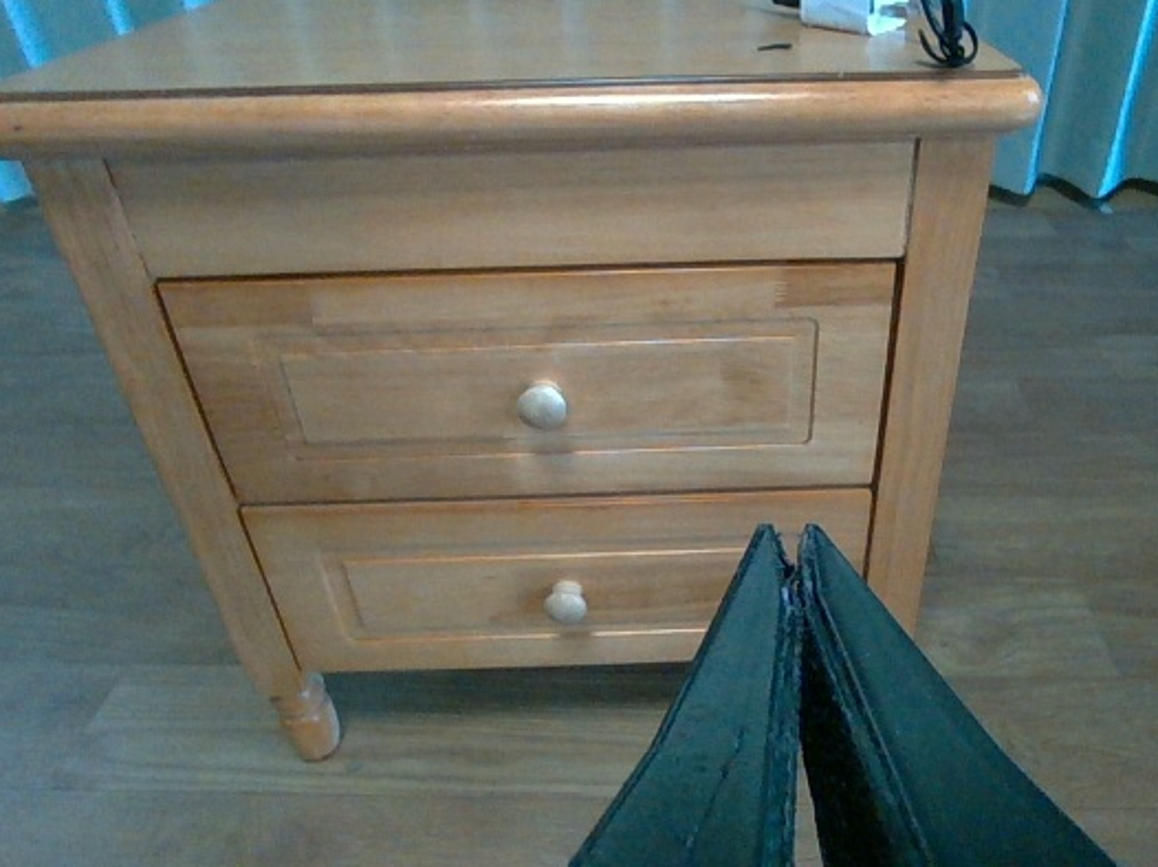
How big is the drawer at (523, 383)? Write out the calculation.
Physical size ≈ 36.6 cm
Endpoints: (197, 393), (881, 374)
Size in pixels = sqrt((881 - 197)^2 + (393 - 374)^2) = 684 px
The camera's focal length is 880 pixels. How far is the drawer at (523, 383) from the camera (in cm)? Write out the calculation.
Depth = focal length * physical size / size in pixels = 880 * 36.6 / 684 = 47.1 cm
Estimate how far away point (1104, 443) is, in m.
0.961
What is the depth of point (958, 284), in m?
0.442
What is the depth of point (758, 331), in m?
0.454
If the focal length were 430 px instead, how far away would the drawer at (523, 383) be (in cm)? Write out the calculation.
Depth = focal length * physical size / size in pixels = 430 * 36.6 / 684 = 23.0 cm
